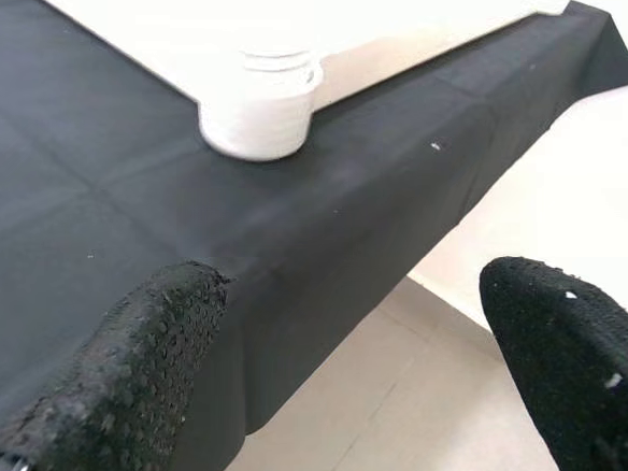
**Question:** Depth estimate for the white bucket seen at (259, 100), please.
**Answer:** 19.5 centimeters

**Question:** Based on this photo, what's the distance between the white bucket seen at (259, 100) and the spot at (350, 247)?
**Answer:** 8.0 centimeters

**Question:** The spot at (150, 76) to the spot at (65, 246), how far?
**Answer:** 13.5 centimeters

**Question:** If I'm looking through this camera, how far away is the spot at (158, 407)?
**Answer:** 6.7 centimeters

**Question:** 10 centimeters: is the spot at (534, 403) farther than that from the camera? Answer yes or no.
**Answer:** No

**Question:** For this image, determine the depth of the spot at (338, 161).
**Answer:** 22.9 centimeters

